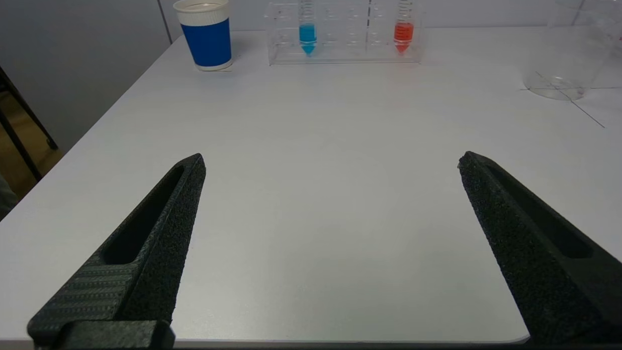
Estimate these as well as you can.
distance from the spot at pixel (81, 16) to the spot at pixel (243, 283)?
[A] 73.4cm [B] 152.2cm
[A] 73.4cm
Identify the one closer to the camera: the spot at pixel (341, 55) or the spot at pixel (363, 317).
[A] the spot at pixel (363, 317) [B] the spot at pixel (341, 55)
[A] the spot at pixel (363, 317)
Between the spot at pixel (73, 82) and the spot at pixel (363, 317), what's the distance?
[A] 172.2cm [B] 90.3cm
[B] 90.3cm
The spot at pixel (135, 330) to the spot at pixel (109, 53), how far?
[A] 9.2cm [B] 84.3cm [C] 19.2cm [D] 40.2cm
[B] 84.3cm
